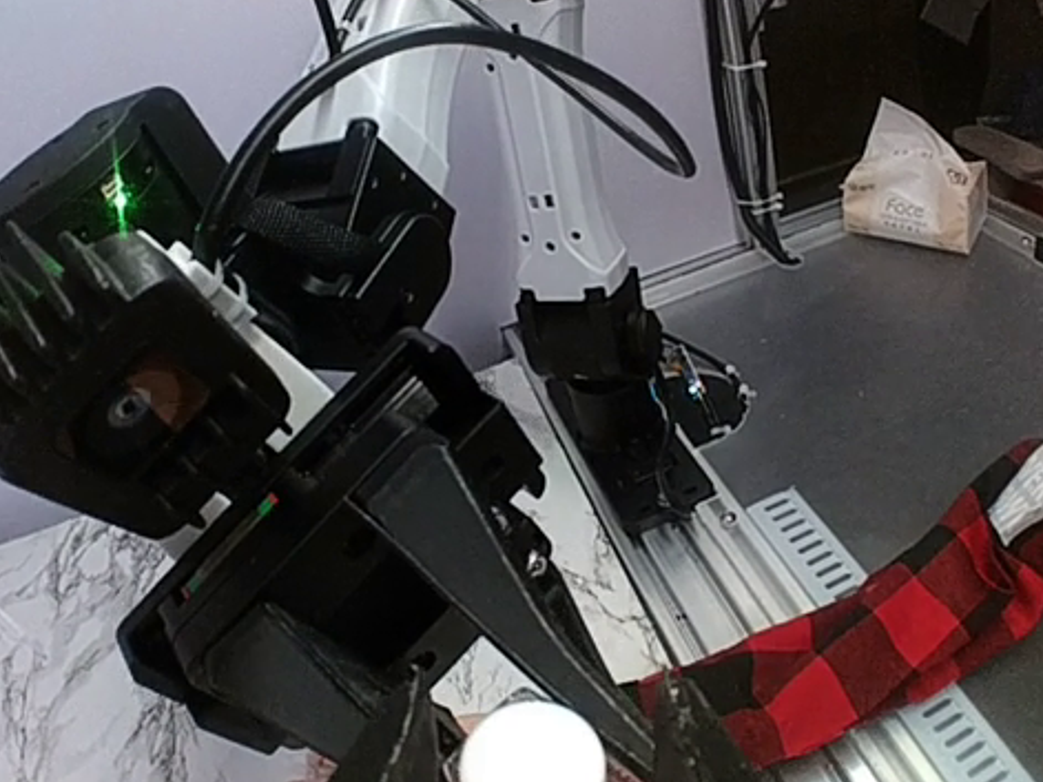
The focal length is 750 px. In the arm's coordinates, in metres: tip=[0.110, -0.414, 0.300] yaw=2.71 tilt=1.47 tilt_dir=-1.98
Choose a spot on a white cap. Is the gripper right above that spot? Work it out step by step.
White cap: at (534, 760)
Spot straight below the gripper: below the picture
Error right in the picture ≈ 0.004 m
Error up in the picture ≈ -0.015 m (as if seen from straight overhead; perspective puts the point's pixel above the landing spot)
Picture right, in the arm's axes = (cos(yaw), sin(yaw)) = (cos(2.71), sin(2.71)) = (-0.908, 0.418)
Picture up, in the arm's axes = (-sin(yaw), cos(yaw)) = (-0.418, -0.908)
Move = error right × picture right + error up × picture up = 0.004 × (-0.908, 0.418) + (-0.015) × (-0.418, -0.908) = (0.003, 0.015) m
New position = tip + move = (0.110, -0.414) + (0.003, 0.015) = (0.113, -0.399) m
Distance to move = √(0.003² + 0.015²) = 0.015 m
Lined up (within 0.02 m)? 0.015 < 0.02, so yes
